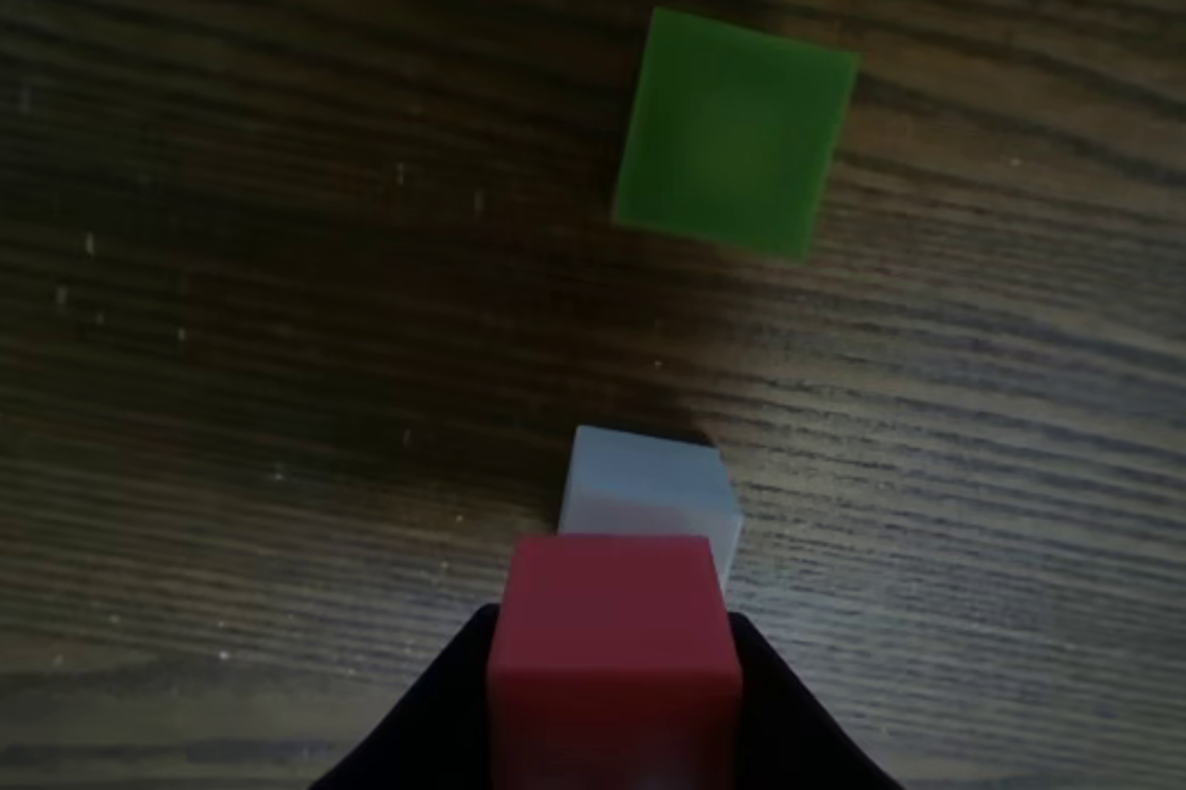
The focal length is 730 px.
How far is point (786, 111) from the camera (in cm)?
8.9
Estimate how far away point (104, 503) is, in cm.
13.4
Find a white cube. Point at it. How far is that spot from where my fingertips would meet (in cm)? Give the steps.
Where the fingertips would meet: at (604, 656), depth ≈ 9.6 cm
White cube: at (653, 496), depth ≈ 10.8 cm
Ahead = object depth − fingertip depth = 10.8 − 9.6 = 1.2 cm
Right of the fingertips ≈ 0.7 cm
Down from the fingertips ≈ -1.9 cm
Total distance = √(ahead² + right² + down²) = √(1.2² + 0.7² + (-1.9)²) = 2.4 cm
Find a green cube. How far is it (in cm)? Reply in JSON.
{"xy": [737, 133], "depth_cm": 9.0}
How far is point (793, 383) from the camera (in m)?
0.128
